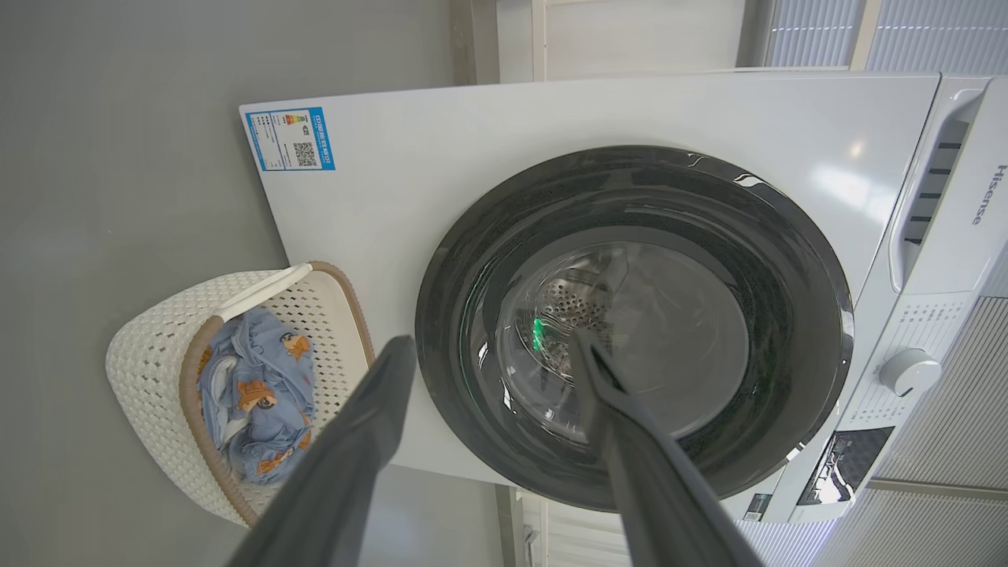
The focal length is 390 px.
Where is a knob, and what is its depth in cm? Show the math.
Location: (906, 371)
Edges: (890, 389), (930, 356)
Size in pixels = √((930 − 890)² + (389 − 356)²) = 52 px
True size ≈ 4.8 cm
Depth = focal length × true size ÷ size in pixels = 390 × 4.8 ÷ 52 = 36.0 cm
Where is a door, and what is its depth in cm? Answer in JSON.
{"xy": [472, 259], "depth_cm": 39.8}
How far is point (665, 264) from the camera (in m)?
0.417
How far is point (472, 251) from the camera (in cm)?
39.3
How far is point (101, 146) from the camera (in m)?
0.314
